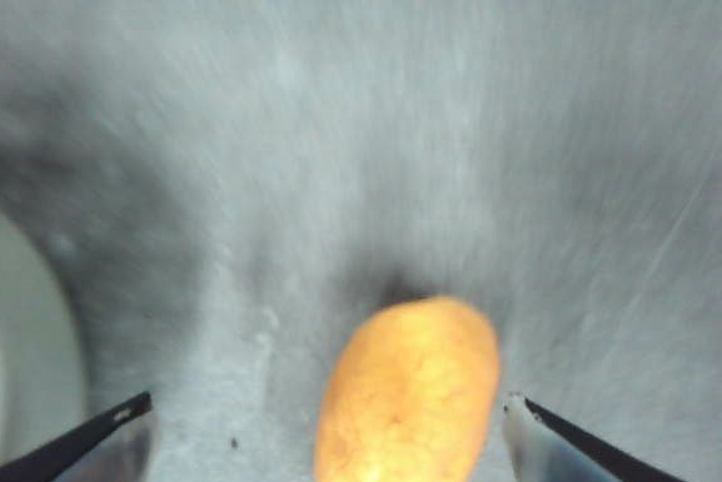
How far forward until the jaws are level with the potato @ <408, 415>?
Options: 1.6 inches | 3.1 inches
1.6 inches
How much should the claw move across and up or down to aim at the potato @ <408, 415>?
Options: left: 1.0 inches; up: 1.1 inches | right: 1.0 inches; up: 1.1 inches | right: 1.0 inches; down: 1.1 inches | left: 1.0 inches; down: 1.1 inches
right: 1.0 inches; down: 1.1 inches
